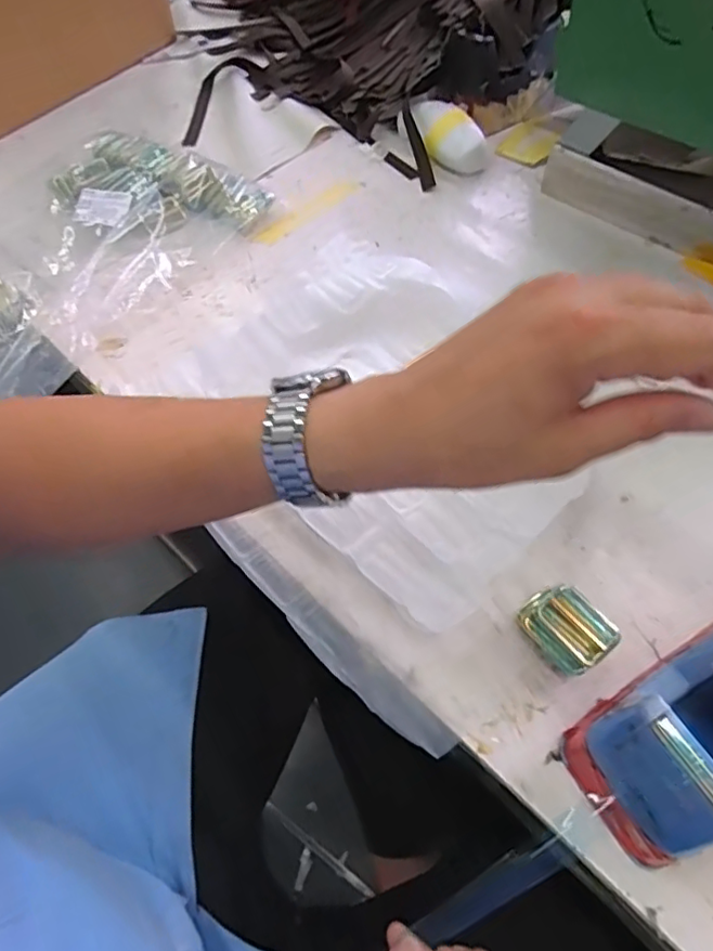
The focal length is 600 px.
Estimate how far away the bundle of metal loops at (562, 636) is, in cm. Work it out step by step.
Edge pixels: (533, 596), (600, 663)
Actual span ≈ 5.6 cm
Span in the image = √((600 − 533)² + (663 − 596)²) = 95 px
Depth = focal length × actual span ÷ span in the image = 600 × 5.6 ÷ 95 = 35.4 cm
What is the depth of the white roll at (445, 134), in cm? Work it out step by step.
Edge pixels: (437, 101), (468, 176)
Actual span ≈ 9.1 cm
Span in the image = √((468 − 437)² + (176 − 101)²) = 81 px
Depth = focal length × actual span ÷ span in the image = 600 × 9.1 ÷ 81 = 67.4 cm
